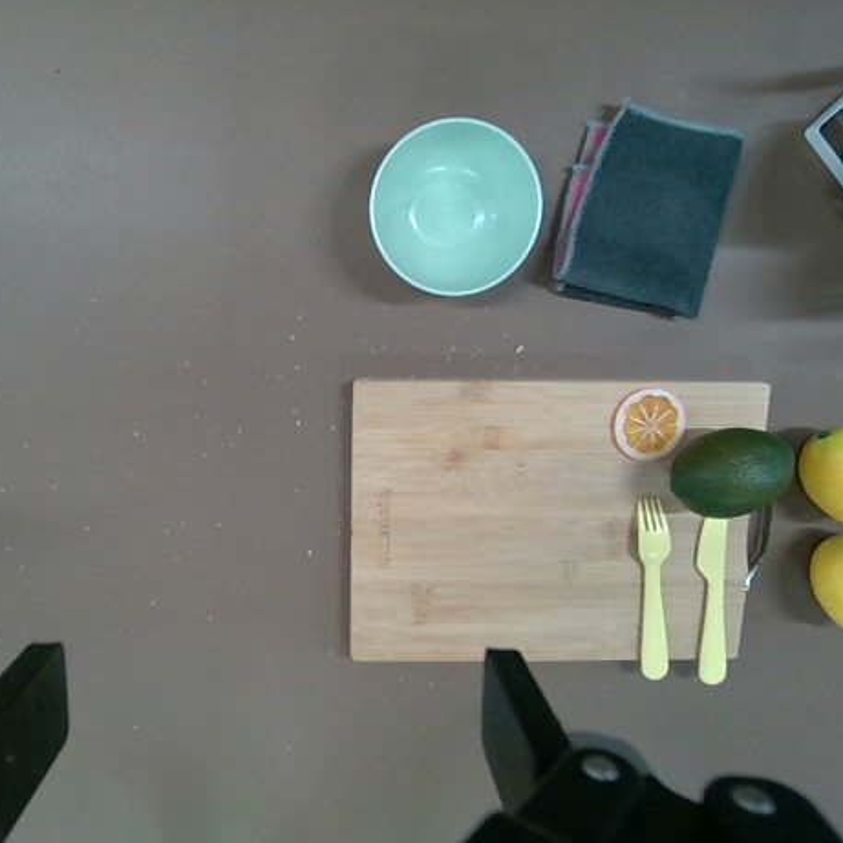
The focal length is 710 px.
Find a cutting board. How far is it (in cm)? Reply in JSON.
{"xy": [496, 490], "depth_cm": 56.5}
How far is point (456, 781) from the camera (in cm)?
63.0
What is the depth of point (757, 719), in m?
0.619
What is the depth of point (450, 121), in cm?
48.0
